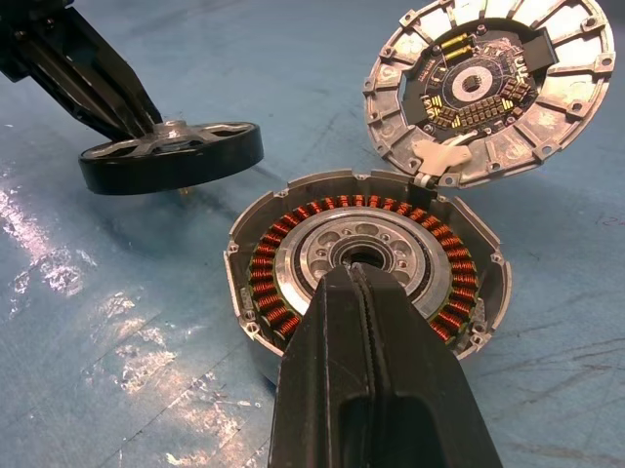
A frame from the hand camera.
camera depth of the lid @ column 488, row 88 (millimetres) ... 159
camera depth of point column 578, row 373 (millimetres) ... 132
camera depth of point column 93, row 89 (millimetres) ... 179
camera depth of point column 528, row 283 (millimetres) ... 160
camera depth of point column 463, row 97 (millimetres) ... 164
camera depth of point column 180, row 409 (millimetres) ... 132
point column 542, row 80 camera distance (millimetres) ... 149
